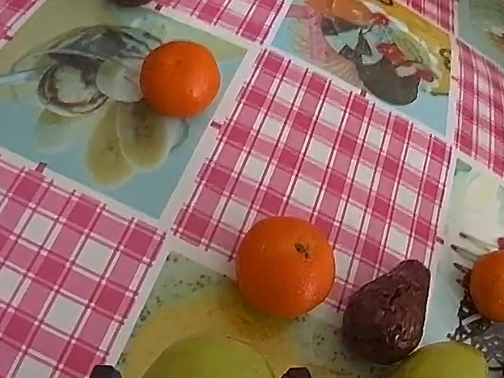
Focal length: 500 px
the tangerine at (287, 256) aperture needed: 3.7 centimetres
